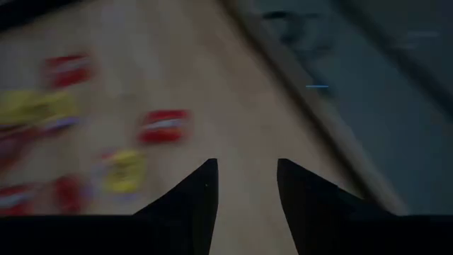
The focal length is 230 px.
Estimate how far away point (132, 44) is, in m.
0.484
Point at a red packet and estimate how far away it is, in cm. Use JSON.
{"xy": [164, 122], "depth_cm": 40.0}
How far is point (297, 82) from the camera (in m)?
0.396
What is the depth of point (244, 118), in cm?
39.6
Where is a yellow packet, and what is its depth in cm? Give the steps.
Pixel: (126, 172)
Edge pixels: (122, 192), (130, 150)
Apparent size = sqrt((130 - 122)^2 + (192 - 150)^2) = 43 px
Physical size: about 6.9 cm
Depth = focal length * physical size / apparent size = 230 * 6.9 / 43 = 36.9 cm
